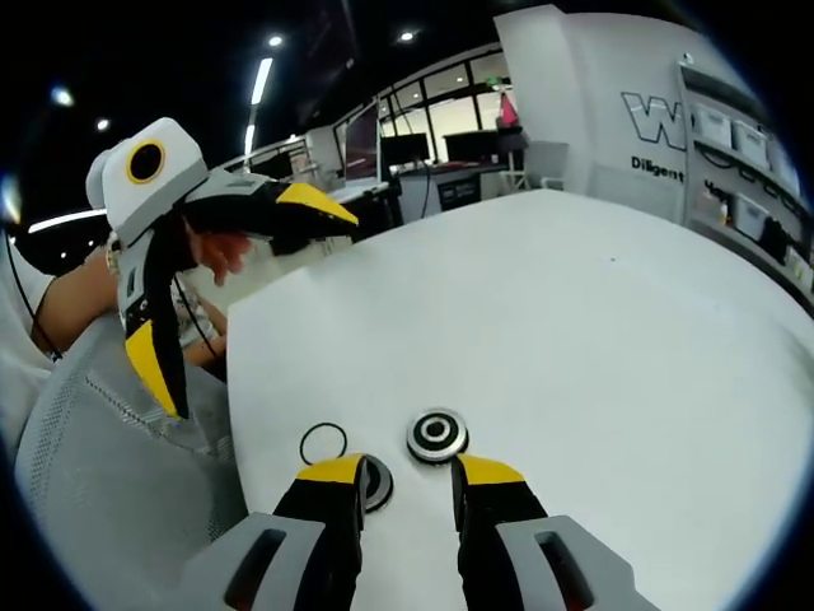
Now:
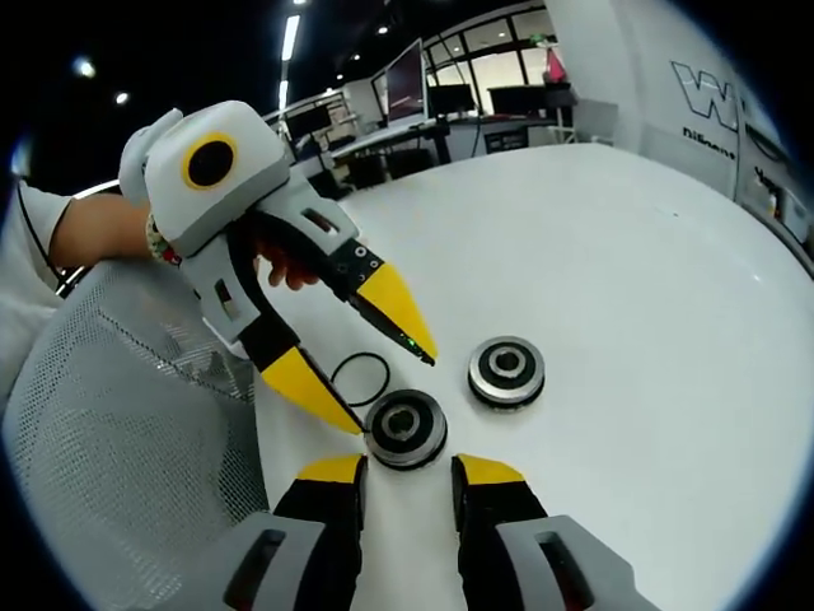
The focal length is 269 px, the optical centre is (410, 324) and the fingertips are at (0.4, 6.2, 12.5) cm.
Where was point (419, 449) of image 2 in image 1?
[372, 497]
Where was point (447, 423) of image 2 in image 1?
[392, 478]
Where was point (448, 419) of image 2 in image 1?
[394, 474]
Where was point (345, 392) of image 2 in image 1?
[309, 457]
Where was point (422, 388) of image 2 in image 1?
[373, 452]
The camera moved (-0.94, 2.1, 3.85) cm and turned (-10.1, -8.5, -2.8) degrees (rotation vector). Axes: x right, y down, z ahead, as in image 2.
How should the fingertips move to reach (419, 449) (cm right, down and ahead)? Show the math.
Match in image 1: (372, 497)
Lens distortion: too large to triangulate
Depth ≈ 11.7 cm
Right of the camera ≈ 0.5 cm
Down from the camera ≈ 5.9 cm
Offset = (right, down, depth) - fingertips = (0.5, 5.9, 11.7) - (0.4, 6.2, 12.5) = (0.1, -0.3, -0.8) cm
Between the fingers? yes
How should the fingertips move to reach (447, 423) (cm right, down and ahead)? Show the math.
Match in image 1: (392, 478)
Lens distortion: too large to triangulate
Depth ≈ 14.0 cm
Right of the camera ≈ 2.0 cm
Down from the camera ≈ 5.4 cm
Offset = (right, down, depth) - fingertips = (2.0, 5.4, 14.0) - (0.4, 6.2, 12.5) = (1.6, -0.8, 1.5) cm
Between the fingers? maybe
